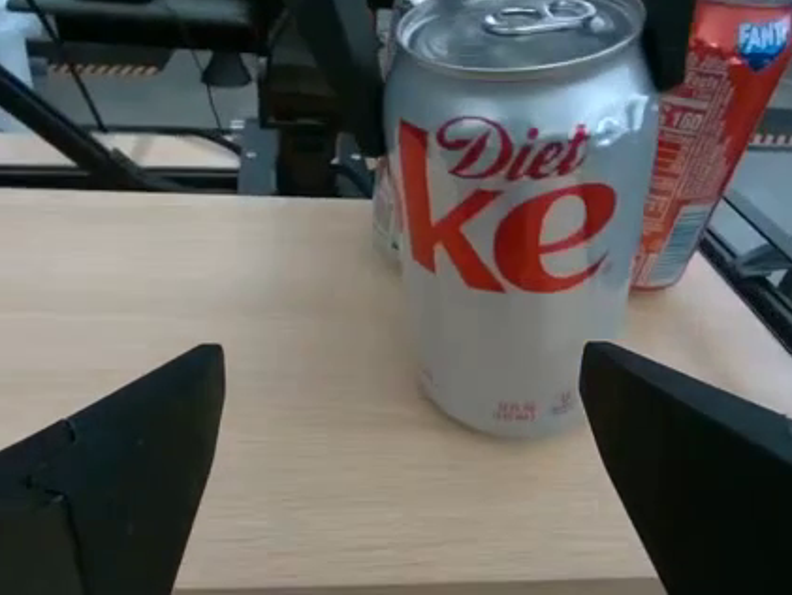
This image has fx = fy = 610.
Laterally, the Diet Coke can lies away from the gripper tips by 2.5 centimetres to the right.
In the tool frame, the up-or-down offset from the tool line to the Diet Coke can is 2.1 centimetres up.
Counting only the direction the gripper points, the Diet Coke can is ahead of the jaw tips by 3.1 centimetres.
